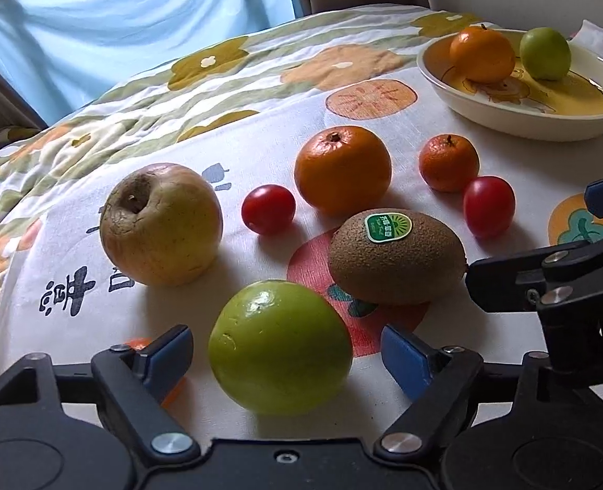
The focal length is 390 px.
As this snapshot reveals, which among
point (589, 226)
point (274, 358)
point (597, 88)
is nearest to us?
point (274, 358)

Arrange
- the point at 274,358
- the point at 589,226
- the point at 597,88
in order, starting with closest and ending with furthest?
1. the point at 274,358
2. the point at 589,226
3. the point at 597,88

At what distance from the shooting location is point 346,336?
0.134m

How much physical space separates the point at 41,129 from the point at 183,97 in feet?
2.870

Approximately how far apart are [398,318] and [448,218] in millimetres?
73

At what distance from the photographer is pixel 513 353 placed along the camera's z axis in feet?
0.496

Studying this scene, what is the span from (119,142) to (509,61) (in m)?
0.875

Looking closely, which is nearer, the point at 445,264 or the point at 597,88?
the point at 445,264

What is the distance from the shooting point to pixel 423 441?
0.202 feet

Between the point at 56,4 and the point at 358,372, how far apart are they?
5.522 ft

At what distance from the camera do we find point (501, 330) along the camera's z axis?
16.1 cm

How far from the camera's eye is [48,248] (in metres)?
0.292

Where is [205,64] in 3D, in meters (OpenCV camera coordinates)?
(-0.287, -0.547, 1.068)

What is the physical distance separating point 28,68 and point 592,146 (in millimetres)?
1789

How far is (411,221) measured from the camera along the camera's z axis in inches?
6.74

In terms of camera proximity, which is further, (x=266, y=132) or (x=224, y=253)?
(x=266, y=132)

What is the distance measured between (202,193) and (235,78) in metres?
0.846

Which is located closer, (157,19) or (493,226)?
(493,226)

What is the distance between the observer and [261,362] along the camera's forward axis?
12.2cm

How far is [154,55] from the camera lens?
136.9cm

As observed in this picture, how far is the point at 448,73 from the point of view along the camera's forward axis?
31.9 cm

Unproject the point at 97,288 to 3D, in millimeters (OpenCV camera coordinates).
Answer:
(-141, 31, 242)

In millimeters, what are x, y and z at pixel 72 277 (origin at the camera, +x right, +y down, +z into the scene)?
(-172, 25, 257)
